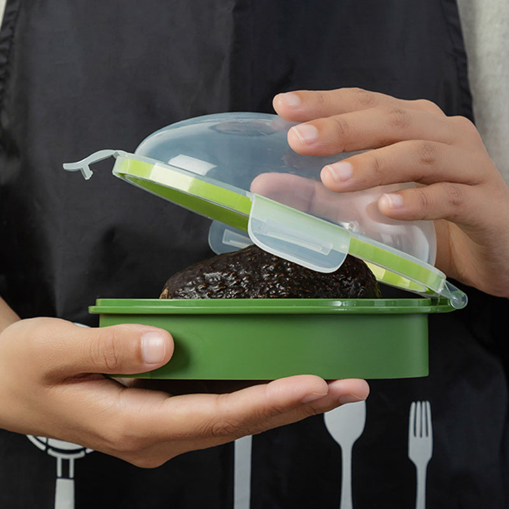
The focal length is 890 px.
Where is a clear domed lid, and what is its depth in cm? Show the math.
Pixel: (277, 198)
Opposite edges: (93, 154), (465, 297)
Size in pixels = √((465 − 93)² + (297 − 154)²) = 399 px
Physical size ≈ 17.9 cm
Distance from the camera = focal length × physical size ÷ size in pixels = 890 × 17.9 ÷ 399 = 39.9 cm
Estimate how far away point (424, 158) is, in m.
0.386
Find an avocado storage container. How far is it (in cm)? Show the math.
Pixel: (296, 233)
Opposite edges: (99, 151), (427, 357)
Size in pixels = √((427 − 99)² + (357 − 151)²) = 387 px
Physical size ≈ 16.3 cm
Distance from the camera = focal length × physical size ÷ size in pixels = 890 × 16.3 ÷ 387 = 37.5 cm
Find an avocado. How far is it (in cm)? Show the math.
Pixel: (268, 278)
Opposite edges: (171, 278), (375, 280)
Size in pixels = √((375 − 171)² + (280 − 278)²) = 204 px
Physical size ≈ 9.5 cm
Distance from the camera = focal length × physical size ÷ size in pixels = 890 × 9.5 ÷ 204 = 41.4 cm
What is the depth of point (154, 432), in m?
0.377
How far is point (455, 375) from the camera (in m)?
0.543
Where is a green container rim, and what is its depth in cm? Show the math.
Pixel: (269, 305)
Opposite edges: (88, 308), (452, 308)
Size in pixels = 452 − 88 = 364 px
Physical size ≈ 14.8 cm
Distance from the camera = focal length × physical size ÷ size in pixels = 890 × 14.8 ÷ 364 = 36.2 cm
